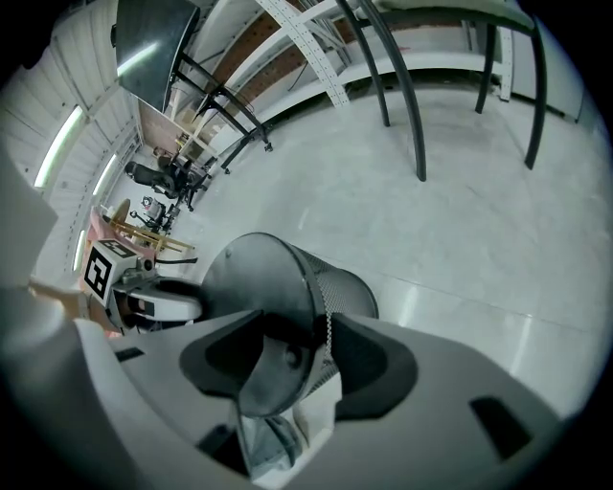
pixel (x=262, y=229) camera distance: 62.1 centimeters
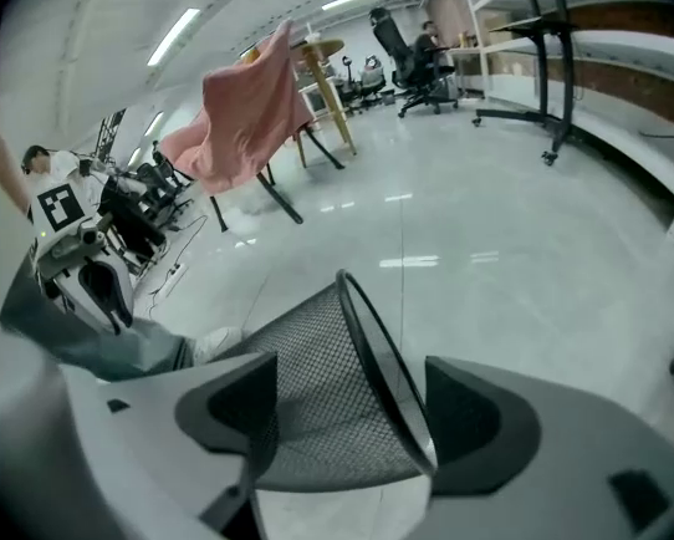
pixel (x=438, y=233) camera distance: 43.3 centimeters
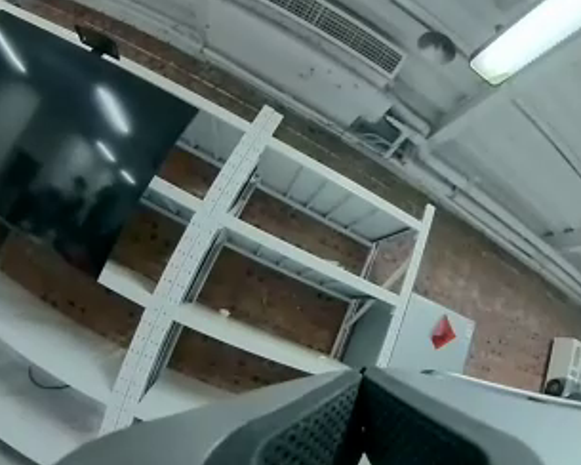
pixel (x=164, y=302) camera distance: 108.2 centimeters
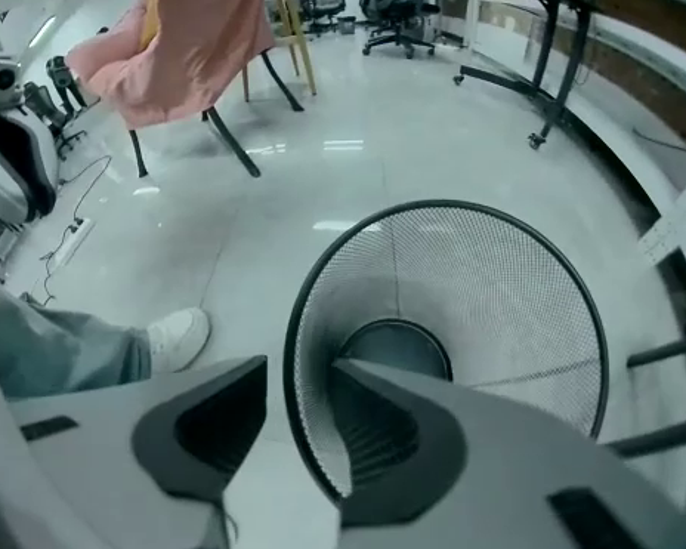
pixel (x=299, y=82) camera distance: 107.0 centimeters
